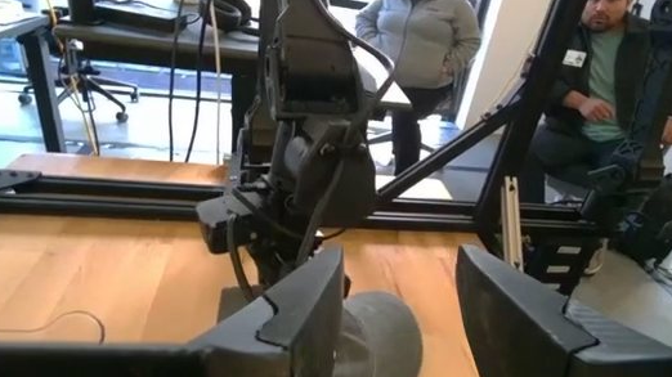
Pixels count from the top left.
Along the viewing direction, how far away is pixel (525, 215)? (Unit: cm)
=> about 73.6 centimetres
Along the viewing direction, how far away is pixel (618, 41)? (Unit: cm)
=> about 165.7 centimetres
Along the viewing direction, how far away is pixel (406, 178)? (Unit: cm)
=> about 63.7 centimetres
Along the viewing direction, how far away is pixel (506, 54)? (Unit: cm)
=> about 255.9 centimetres
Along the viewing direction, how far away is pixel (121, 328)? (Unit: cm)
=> about 44.4 centimetres
